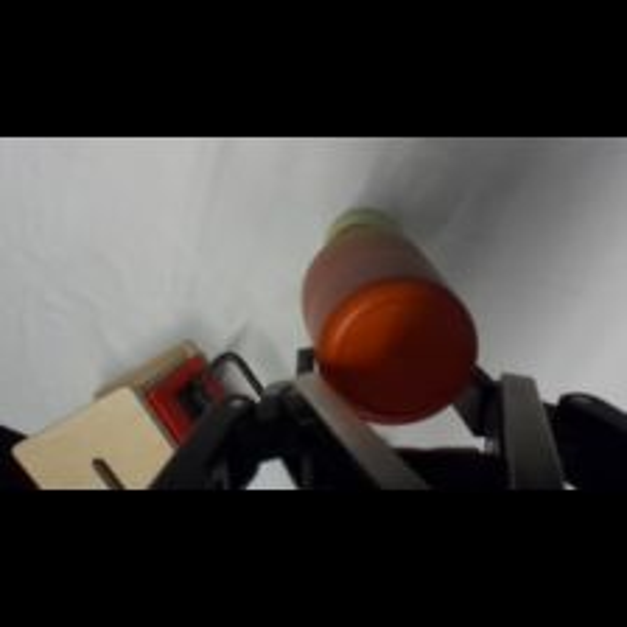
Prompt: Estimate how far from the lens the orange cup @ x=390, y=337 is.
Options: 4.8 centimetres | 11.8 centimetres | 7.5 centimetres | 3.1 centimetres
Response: 11.8 centimetres

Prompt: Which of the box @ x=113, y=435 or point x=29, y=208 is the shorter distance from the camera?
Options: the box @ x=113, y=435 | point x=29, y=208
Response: the box @ x=113, y=435

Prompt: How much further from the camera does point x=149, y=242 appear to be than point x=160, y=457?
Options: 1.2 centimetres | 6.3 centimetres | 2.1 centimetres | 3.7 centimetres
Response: 6.3 centimetres

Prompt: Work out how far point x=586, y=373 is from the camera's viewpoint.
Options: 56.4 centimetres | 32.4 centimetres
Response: 32.4 centimetres

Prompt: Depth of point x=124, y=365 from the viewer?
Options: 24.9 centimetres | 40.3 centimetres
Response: 40.3 centimetres

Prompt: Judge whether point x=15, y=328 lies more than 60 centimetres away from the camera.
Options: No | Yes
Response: No

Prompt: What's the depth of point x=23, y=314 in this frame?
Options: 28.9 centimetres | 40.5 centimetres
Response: 40.5 centimetres

